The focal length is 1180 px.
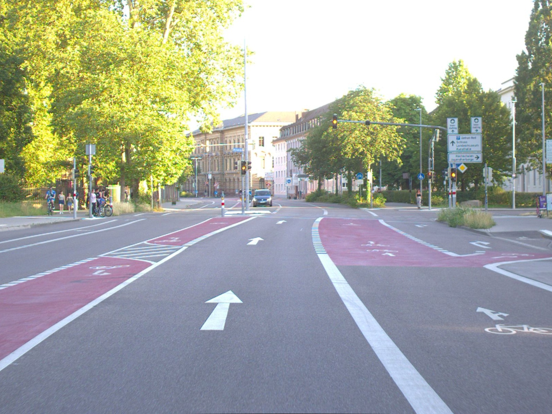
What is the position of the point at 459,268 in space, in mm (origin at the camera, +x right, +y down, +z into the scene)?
(3526, 1175, 22718)

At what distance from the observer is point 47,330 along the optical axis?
12.2m

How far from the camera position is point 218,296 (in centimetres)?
1623

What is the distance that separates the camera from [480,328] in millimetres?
12807

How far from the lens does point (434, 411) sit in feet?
26.3

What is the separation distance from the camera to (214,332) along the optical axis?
1225cm

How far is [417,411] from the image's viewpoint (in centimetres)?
797

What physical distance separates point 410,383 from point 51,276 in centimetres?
1224

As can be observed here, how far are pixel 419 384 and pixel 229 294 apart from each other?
754 centimetres

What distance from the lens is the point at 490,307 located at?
15021 millimetres

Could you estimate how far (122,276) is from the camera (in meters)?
19.6

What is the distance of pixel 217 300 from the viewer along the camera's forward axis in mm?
15581

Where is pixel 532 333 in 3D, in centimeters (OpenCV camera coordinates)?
(269, 131, 1239)

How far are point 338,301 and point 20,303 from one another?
4.11m

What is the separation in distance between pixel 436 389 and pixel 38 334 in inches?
182

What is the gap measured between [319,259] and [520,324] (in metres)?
11.9

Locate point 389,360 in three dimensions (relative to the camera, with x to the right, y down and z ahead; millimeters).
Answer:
(985, 1328, 10278)
